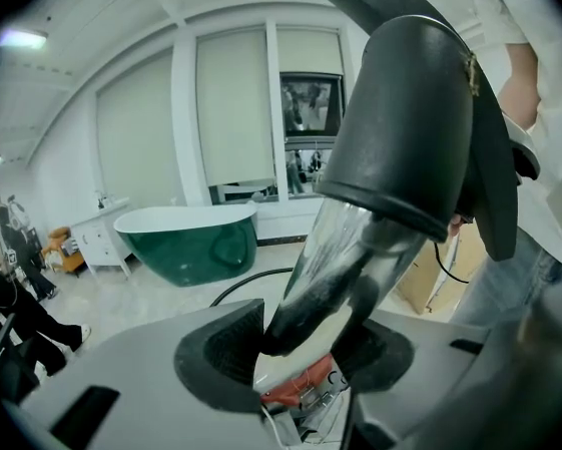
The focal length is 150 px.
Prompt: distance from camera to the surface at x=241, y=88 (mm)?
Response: The camera is 1219 mm from the surface at x=241, y=88.

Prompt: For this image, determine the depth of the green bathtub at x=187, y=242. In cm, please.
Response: 95.8 cm.

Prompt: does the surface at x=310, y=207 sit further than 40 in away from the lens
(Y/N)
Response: Y

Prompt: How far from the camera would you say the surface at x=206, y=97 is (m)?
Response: 1.231 m.

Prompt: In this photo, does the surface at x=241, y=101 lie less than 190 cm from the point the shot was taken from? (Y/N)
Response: Y

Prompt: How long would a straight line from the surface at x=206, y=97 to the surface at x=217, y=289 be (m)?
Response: About 1.858 m, straight-line.

